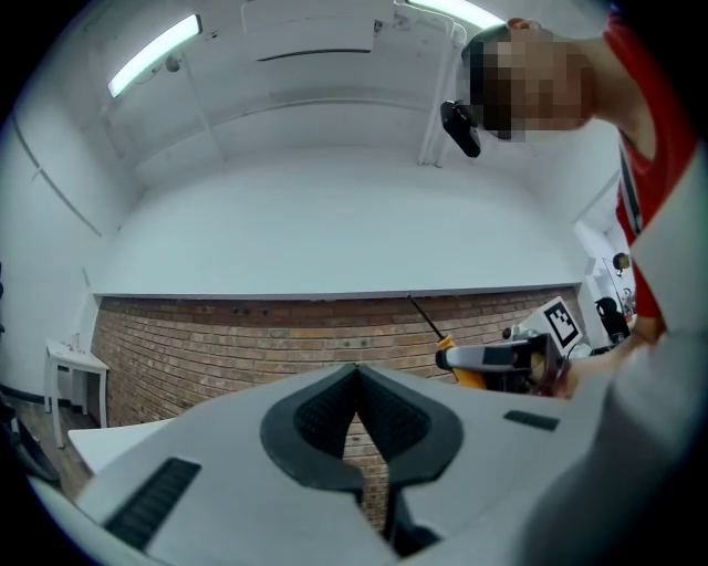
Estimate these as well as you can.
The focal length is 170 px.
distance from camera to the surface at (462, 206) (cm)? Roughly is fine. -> It's roughly 118 cm from the lens.
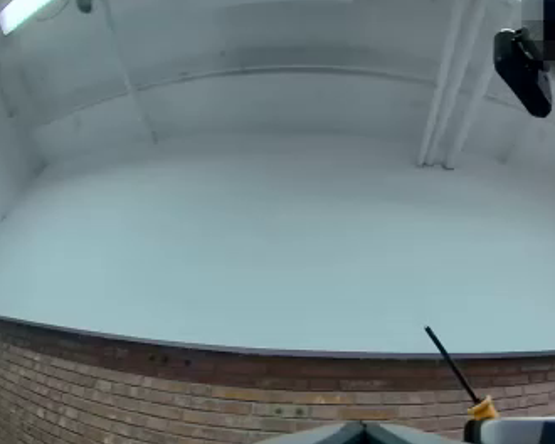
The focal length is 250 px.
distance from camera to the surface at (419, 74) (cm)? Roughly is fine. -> It's roughly 162 cm from the lens.
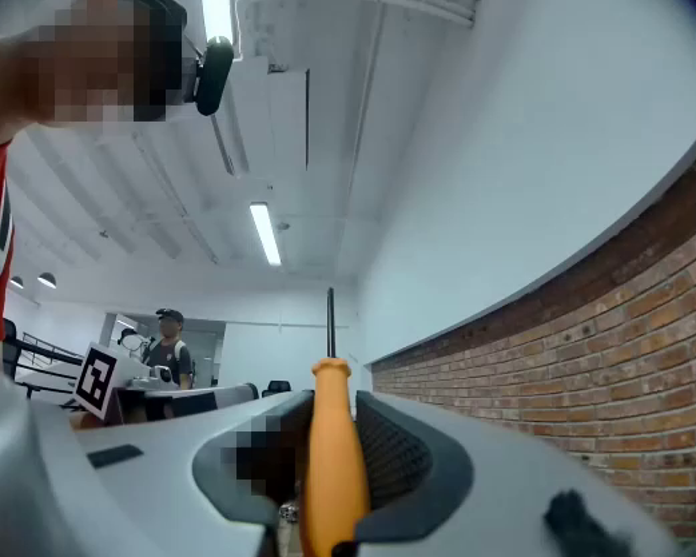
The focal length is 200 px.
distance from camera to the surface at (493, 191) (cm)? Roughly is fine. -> It's roughly 84 cm from the lens.
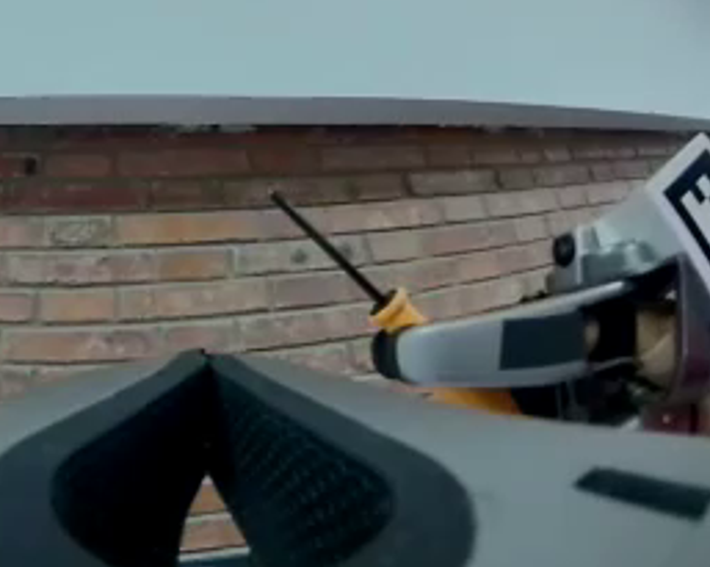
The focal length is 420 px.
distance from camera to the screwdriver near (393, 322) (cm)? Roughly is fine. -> It's roughly 20 cm from the lens.
